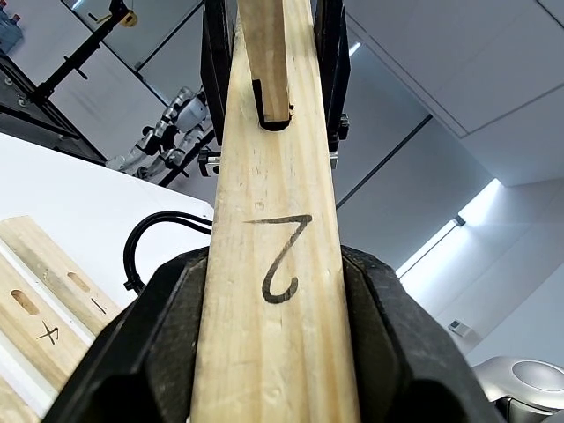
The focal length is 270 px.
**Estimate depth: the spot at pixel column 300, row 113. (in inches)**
4.1 inches.

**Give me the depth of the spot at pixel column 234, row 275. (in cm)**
7.6 centimeters.

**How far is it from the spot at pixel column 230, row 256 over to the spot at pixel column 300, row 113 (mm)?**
63 millimeters.

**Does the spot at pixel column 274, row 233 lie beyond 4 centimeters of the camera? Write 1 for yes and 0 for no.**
1

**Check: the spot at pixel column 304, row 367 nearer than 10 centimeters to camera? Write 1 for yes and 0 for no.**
1

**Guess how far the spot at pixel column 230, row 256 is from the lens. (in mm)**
79 millimeters.

